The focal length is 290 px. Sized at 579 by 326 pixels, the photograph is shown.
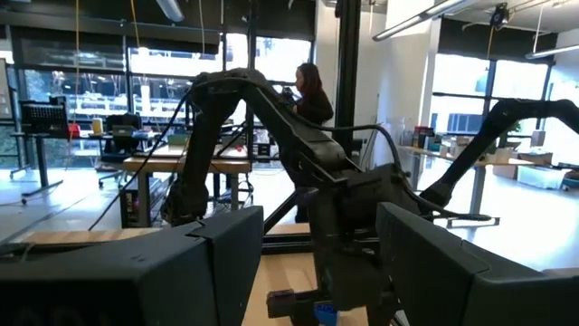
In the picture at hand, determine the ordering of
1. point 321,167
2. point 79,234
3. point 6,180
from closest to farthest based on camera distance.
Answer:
1. point 321,167
2. point 79,234
3. point 6,180

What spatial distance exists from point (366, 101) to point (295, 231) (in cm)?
443.9

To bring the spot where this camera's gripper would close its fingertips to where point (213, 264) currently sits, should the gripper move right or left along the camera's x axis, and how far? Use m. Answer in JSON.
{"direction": "left", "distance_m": 0.027}

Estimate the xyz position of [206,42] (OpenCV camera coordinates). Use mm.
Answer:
(-1239, -1784, 4207)

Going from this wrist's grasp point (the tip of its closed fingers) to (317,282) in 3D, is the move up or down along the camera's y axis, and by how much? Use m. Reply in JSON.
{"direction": "down", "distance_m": 0.120}

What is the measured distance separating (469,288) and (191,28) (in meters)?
4.77

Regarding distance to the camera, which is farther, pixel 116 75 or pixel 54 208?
pixel 116 75

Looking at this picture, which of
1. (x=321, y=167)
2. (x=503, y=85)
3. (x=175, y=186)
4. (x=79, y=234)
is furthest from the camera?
(x=503, y=85)

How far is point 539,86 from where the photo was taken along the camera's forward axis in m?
5.15

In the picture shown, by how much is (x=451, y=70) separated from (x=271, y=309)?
5.59 metres

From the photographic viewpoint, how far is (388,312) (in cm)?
33.7

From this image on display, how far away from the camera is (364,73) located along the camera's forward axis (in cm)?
481.4

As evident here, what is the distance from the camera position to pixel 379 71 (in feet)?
15.89

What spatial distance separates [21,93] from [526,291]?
5274 millimetres

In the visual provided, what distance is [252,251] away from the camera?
8.8 cm

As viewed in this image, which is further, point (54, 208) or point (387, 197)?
point (54, 208)

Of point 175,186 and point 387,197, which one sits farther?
point 175,186

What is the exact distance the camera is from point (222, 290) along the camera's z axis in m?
0.06

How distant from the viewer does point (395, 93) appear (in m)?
4.65

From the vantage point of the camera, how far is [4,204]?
3089 millimetres

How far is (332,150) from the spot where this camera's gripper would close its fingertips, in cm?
28.0

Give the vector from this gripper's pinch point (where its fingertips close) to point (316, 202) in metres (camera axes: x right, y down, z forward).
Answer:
(0.019, 0.026, 0.251)

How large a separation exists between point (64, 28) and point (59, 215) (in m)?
2.55

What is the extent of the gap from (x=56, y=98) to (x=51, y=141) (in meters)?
0.67

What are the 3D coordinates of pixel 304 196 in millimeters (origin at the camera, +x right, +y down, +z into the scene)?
(15, 39, 374)

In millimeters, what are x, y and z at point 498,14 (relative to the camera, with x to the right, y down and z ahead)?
(3268, -2389, 4589)

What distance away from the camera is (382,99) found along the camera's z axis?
488.5cm
